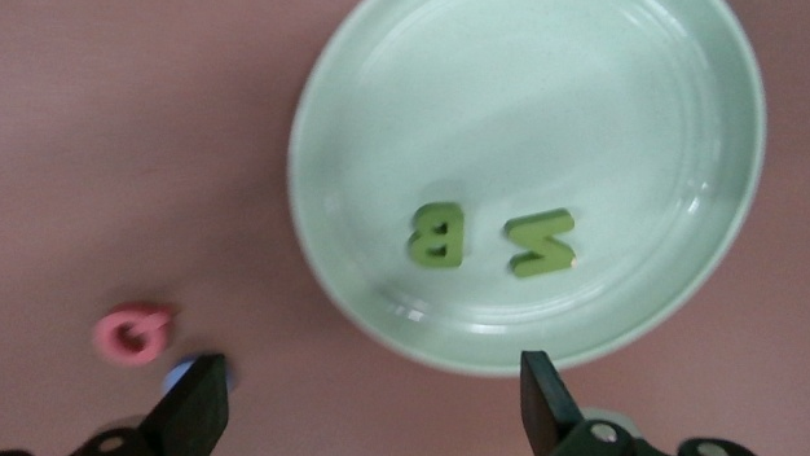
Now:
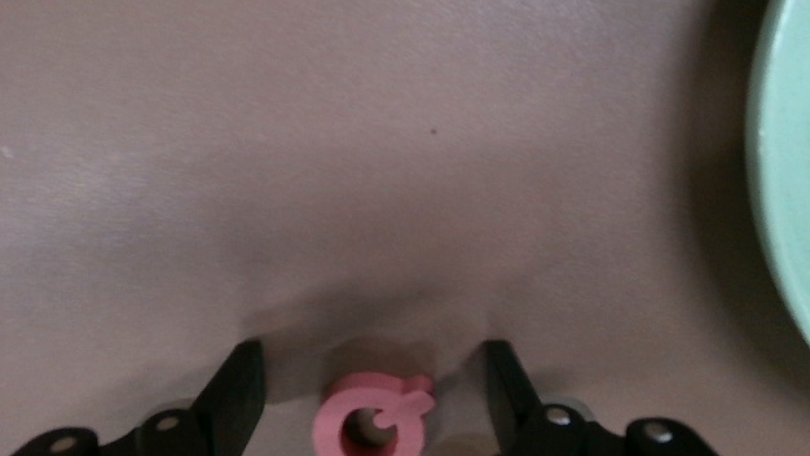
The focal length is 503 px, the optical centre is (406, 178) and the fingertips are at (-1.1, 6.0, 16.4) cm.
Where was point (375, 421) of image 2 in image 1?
[132, 330]
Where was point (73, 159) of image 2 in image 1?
out of view
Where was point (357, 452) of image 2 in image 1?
[121, 348]
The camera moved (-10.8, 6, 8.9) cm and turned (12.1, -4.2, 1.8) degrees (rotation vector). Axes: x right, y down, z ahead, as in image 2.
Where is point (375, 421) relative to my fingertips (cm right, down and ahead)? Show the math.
Same point in image 1: (132, 330)
Lens distortion: small
Without the rotation = (132, 330) rotated by (-12.1, 4.2, -1.8) degrees = (162, 456)
Shift in x = 162 - 375 = -213 px
Pixels from centre = 162 - 406 = -244 px
Depth = (focal length · move right - pixels from centre · move ahead) / shift = (503 · (-10.8) - (-244) · 8.9) / (-213) = (-5432.4 - (-2171.6)) / (-213) = -3260.8 / (-213) = 15.3 cm
Right of the camera = (x - centre x) · depth / focal length = (375 - 406) · 15.3 / 503 = -0.9 cm
Down from the camera = (y - centre y) · depth / focal length = (421 - 178) · 15.3 / 503 = 7.4 cm
From the fingertips = (right, down, depth) - fingertips = (-0.9, 7.4, 15.3) - (-1.1, 6.0, 16.4) = (0.2, 1.4, -1.1) cm
Between the fingers? maybe
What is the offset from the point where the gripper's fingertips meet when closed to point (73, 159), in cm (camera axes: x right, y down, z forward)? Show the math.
Same point in image 1: out of view, so can't triangulate
Depth ≈ 14.5 cm
Right of the camera = (x - centre x) · depth / focal length = (73 - 406) · 14.5 / 503 = -9.6 cm
Down from the camera = (y - centre y) · depth / focal length = (159 - 178) · 14.5 / 503 = -0.5 cm
From the fingertips = (right, down, depth) - fingertips = (-9.6, -0.5, 14.5) - (-1.1, 6.0, 16.4) = (-8.5, -6.5, -1.9) cm
Between the fingers? no
